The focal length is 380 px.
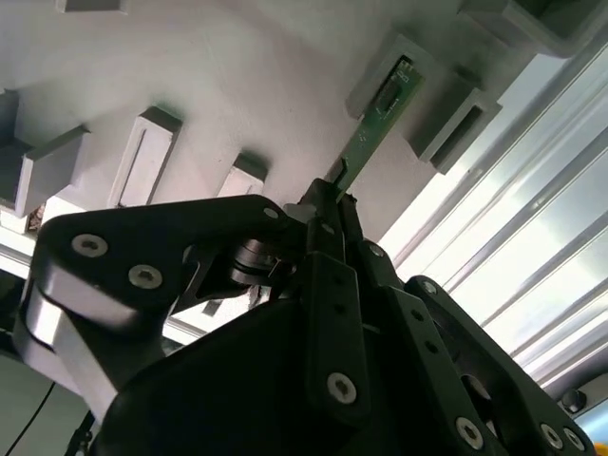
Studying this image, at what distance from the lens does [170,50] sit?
16.3cm

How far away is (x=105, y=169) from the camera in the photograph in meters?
0.19

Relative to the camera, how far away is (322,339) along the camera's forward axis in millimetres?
71

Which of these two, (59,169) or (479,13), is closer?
(479,13)

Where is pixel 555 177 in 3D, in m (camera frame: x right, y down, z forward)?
(0.132, -0.026, 0.195)

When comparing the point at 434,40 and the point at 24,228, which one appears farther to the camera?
the point at 24,228

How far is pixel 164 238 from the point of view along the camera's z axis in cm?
8.3

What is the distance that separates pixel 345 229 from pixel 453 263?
120 mm

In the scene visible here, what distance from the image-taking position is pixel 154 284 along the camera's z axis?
0.07 meters

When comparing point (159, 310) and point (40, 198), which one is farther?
point (40, 198)

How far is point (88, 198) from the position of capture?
20.4 centimetres

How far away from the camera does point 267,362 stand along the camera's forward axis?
70mm

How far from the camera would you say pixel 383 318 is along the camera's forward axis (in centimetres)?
9.6

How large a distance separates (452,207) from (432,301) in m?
0.11

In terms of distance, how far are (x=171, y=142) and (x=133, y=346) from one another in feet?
0.42

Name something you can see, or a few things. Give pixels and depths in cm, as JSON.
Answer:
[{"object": "flat grey plastic tray", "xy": [238, 77], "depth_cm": 16.8}, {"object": "small grey slotted block", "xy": [366, 90], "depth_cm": 15.0}]

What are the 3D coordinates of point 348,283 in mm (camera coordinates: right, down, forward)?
(11, 14, 93)

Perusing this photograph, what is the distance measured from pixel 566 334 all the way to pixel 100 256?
29.2 centimetres
